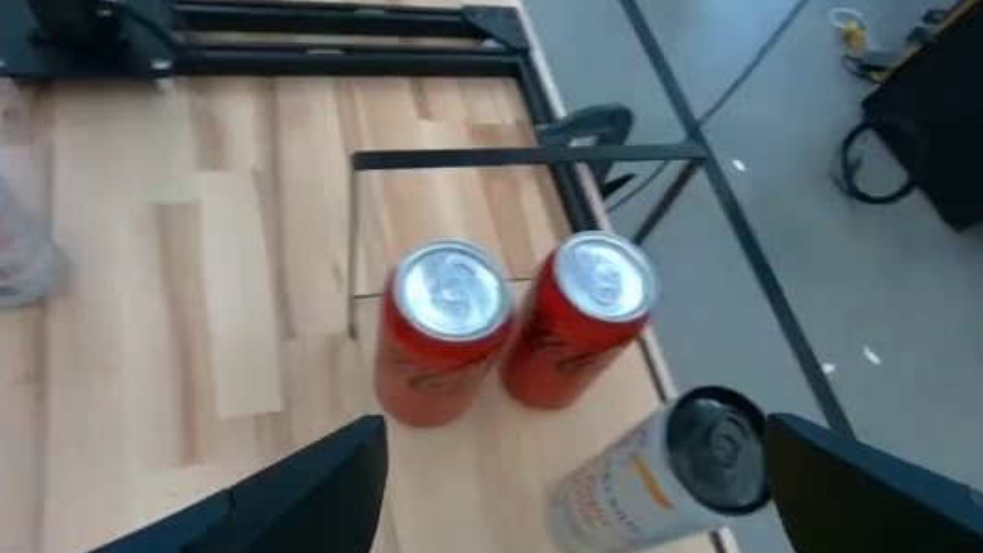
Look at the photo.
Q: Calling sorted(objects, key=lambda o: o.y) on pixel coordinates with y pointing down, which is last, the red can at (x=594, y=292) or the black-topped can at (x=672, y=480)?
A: the black-topped can
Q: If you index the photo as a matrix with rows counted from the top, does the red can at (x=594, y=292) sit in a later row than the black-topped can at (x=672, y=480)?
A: no
